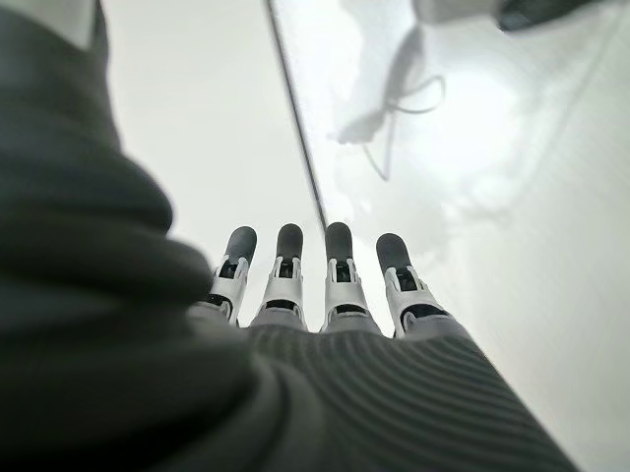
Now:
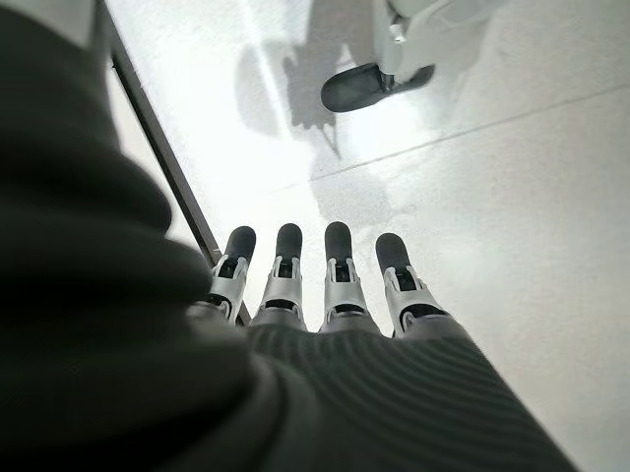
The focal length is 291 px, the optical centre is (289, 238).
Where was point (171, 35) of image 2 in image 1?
out of view
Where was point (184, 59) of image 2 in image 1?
out of view
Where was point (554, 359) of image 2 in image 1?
out of view
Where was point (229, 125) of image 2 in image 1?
[359, 47]
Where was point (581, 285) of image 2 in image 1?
out of view
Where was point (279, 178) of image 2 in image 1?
[410, 113]
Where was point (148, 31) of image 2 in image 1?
out of view
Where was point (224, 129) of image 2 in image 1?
[352, 52]
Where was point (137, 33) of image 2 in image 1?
out of view
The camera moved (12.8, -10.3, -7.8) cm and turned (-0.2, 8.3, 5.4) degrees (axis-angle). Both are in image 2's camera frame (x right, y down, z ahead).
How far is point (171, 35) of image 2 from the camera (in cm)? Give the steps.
Same point in image 1: out of view, so can't triangulate
Estimated depth ≈ 52.2 cm
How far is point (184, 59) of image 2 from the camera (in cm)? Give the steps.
Same point in image 1: out of view, so can't triangulate
Estimated depth ≈ 53.3 cm
